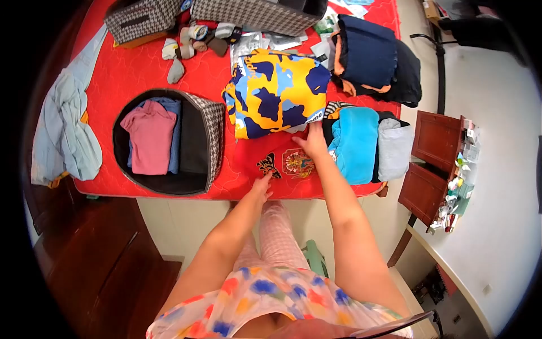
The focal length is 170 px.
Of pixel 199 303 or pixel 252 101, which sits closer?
pixel 199 303

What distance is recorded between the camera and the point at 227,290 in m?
0.228

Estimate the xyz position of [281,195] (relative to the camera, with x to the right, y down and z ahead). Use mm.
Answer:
(-22, 86, 740)

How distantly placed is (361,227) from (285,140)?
0.382 metres

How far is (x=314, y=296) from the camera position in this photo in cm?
24.7

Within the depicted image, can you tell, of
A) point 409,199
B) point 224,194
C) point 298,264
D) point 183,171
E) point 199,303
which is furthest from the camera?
point 409,199

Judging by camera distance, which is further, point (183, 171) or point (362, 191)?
point (362, 191)

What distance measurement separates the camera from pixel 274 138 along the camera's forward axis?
0.585 metres

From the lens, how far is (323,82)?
465 mm

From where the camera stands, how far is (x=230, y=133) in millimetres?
624

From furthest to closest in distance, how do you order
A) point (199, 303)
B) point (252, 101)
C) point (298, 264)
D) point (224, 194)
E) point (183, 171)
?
1. point (224, 194)
2. point (183, 171)
3. point (298, 264)
4. point (252, 101)
5. point (199, 303)

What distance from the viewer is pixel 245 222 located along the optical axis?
0.440 metres

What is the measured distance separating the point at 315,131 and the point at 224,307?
0.531 metres

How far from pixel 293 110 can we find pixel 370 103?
0.392 metres

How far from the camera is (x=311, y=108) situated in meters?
0.493

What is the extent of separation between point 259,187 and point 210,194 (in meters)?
0.317

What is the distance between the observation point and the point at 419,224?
1.361m

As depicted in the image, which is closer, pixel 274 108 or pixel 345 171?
pixel 274 108

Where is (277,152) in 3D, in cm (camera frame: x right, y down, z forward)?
(-3.2, -8.0, 61.0)

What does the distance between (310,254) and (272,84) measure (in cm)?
126.8

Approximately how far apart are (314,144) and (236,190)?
404 mm

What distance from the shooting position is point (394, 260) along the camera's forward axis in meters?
1.795

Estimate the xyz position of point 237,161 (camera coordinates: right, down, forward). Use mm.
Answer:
(-181, -51, 615)
